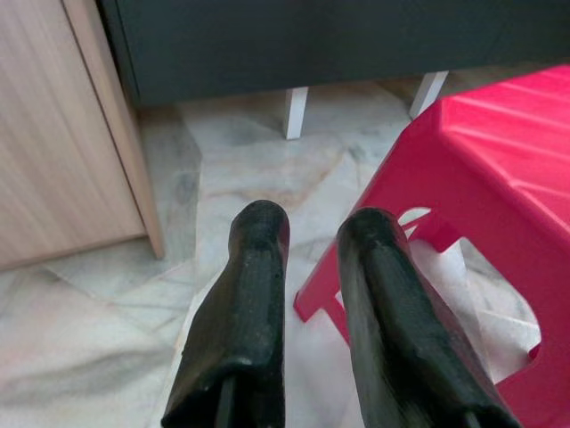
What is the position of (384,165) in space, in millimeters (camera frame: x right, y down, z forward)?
(95, -48, 363)

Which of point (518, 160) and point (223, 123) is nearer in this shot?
point (518, 160)

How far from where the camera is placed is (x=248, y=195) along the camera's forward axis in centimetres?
81.3

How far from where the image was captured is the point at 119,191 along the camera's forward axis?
0.516 metres

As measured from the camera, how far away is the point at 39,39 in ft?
1.102

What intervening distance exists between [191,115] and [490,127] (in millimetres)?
785

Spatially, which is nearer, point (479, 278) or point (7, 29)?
point (7, 29)

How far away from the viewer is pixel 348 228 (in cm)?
9.7

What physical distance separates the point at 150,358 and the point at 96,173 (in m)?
0.312

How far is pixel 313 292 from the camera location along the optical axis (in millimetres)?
576

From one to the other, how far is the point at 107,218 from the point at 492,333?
2.319 ft

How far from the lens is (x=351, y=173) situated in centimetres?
89.2

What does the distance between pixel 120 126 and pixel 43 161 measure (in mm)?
104

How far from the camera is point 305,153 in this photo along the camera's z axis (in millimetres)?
915

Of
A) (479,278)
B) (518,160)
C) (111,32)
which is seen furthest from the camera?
(479,278)

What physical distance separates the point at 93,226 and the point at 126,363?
0.226 metres

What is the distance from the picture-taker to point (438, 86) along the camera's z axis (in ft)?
3.155

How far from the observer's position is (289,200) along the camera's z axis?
821mm

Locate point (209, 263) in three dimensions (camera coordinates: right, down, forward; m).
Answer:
(-0.155, 0.098, 0.699)

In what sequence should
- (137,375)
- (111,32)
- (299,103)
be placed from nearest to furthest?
1. (111,32)
2. (137,375)
3. (299,103)

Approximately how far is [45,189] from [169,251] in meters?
0.273

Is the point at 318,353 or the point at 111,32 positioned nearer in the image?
the point at 111,32

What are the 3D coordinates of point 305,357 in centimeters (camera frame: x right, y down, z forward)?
(2.6, 24.3, 60.7)
